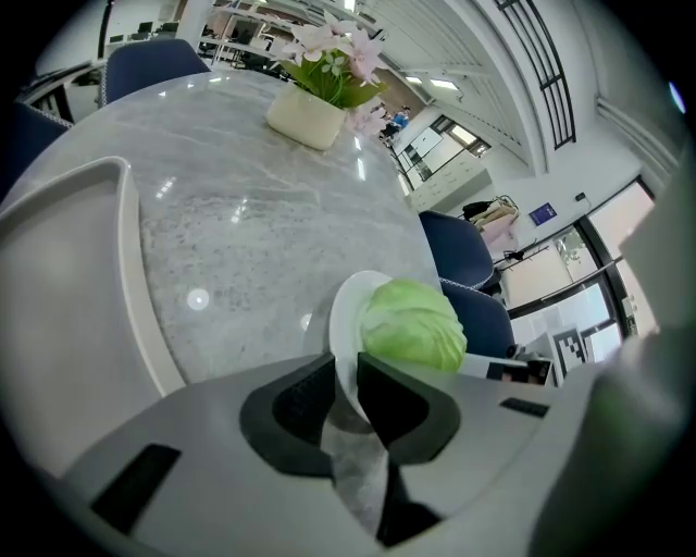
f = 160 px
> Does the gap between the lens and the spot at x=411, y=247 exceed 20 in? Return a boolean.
False
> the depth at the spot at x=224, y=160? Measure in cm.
12.6 cm
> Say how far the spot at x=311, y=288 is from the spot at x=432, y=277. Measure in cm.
23.8 cm
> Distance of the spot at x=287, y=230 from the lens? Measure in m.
0.142 m
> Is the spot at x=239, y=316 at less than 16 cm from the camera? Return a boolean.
True
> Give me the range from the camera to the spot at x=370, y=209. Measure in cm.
24.6 cm
